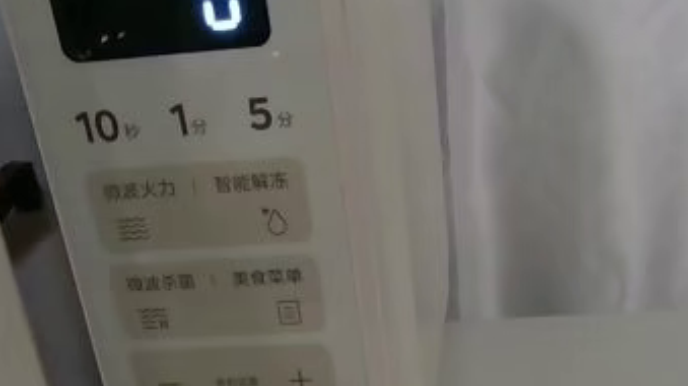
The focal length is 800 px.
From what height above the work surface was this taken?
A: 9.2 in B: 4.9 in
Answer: A
